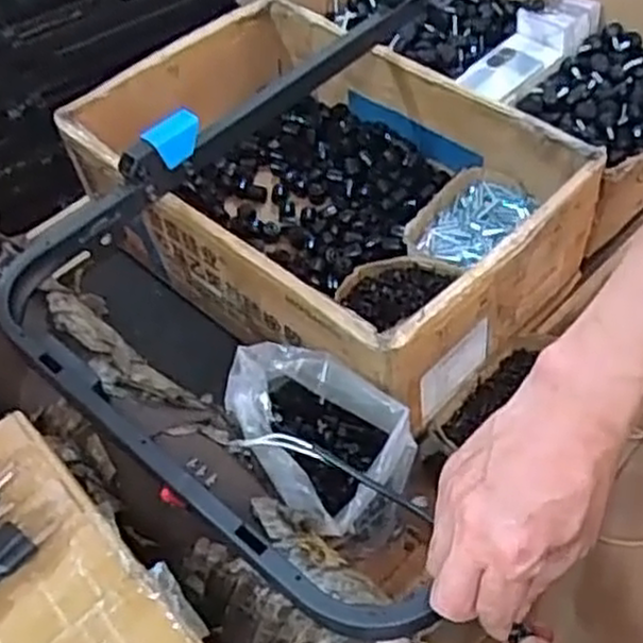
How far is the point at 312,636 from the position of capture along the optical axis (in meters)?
0.53

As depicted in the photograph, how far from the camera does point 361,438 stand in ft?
2.48

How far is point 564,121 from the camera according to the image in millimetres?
1064

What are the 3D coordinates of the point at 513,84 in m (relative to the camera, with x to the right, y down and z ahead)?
(0.260, -0.318, 1.087)

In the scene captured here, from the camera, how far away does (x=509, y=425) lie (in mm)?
442

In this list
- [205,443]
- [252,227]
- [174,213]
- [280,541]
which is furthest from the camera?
[252,227]

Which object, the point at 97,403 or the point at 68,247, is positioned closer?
the point at 97,403

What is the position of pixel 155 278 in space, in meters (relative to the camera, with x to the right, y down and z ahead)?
(-0.207, -0.052, 1.036)

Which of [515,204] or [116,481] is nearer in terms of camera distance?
[116,481]

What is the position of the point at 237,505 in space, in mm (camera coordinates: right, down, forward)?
(-61, 134, 587)

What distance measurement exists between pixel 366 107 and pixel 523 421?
725 mm

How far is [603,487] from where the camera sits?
1.396ft

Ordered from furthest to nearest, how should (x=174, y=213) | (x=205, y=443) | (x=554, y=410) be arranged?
1. (x=174, y=213)
2. (x=205, y=443)
3. (x=554, y=410)

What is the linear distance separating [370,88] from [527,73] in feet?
0.73

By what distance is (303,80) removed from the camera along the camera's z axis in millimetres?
918

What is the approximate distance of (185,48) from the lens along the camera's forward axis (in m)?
1.08

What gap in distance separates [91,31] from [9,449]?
1.39 meters

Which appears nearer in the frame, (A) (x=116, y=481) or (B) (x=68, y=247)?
(A) (x=116, y=481)

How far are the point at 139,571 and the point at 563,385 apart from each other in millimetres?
278

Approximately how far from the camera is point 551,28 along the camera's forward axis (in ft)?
3.69

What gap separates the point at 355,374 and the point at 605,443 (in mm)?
333

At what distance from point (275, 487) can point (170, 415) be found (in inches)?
4.15

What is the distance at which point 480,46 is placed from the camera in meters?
1.19
